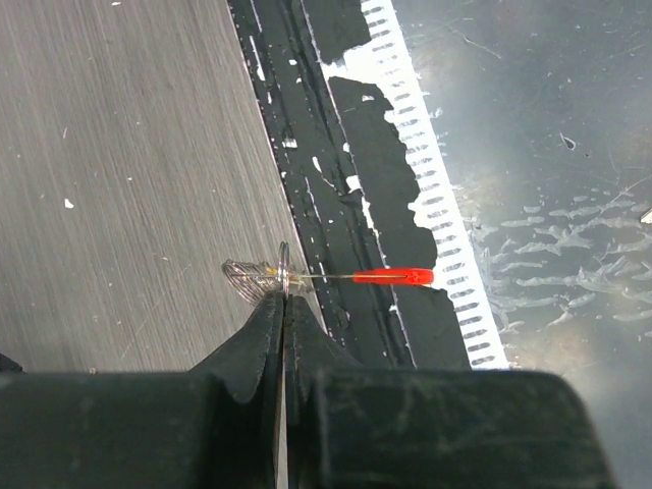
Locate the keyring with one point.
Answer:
(284, 266)

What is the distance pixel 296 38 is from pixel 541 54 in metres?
0.193

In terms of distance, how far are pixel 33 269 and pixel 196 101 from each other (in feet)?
0.698

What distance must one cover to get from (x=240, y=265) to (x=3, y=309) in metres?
0.229

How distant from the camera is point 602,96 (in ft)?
1.156

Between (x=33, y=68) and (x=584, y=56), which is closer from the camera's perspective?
(x=584, y=56)

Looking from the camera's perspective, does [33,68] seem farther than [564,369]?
Yes

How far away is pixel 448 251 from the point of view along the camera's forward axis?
1.173ft

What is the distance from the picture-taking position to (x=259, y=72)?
0.368m

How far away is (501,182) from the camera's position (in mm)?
355

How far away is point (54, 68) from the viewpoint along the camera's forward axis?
0.379m

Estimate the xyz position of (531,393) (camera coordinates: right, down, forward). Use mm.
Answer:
(16, 11, 35)

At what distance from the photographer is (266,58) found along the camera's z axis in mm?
368

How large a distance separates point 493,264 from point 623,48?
0.190 m

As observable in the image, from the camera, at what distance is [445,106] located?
0.359 m

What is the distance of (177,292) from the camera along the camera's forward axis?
1.213 feet

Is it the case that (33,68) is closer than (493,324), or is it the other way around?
(493,324)

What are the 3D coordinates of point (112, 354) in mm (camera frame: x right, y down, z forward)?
(-188, 97, 372)
